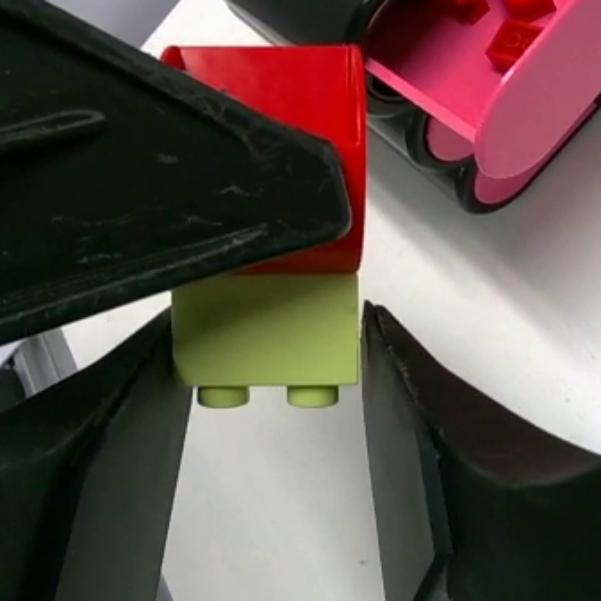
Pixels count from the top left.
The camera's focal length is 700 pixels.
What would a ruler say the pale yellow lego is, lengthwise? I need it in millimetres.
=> 32 millimetres, roughly.
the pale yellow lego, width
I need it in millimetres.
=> About 19 millimetres across.
